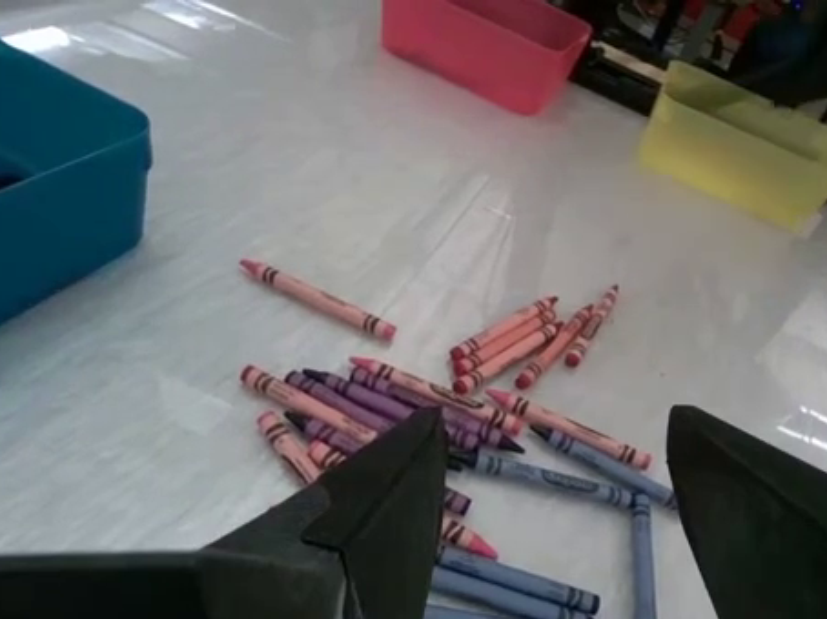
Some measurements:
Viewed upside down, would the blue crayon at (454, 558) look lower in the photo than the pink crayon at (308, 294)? no
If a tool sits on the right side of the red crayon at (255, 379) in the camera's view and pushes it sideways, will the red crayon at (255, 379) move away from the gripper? yes
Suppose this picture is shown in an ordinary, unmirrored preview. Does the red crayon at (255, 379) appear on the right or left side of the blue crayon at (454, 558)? left
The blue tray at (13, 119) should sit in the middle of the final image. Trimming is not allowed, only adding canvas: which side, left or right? left
